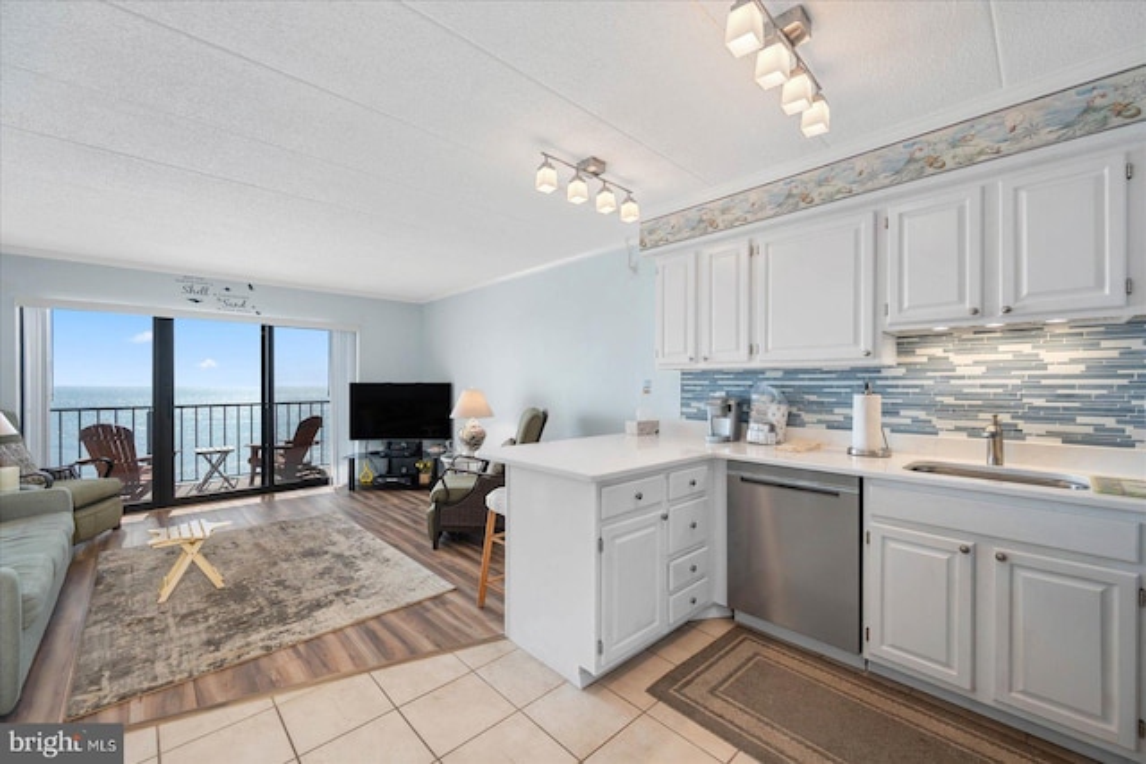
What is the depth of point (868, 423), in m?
2.309
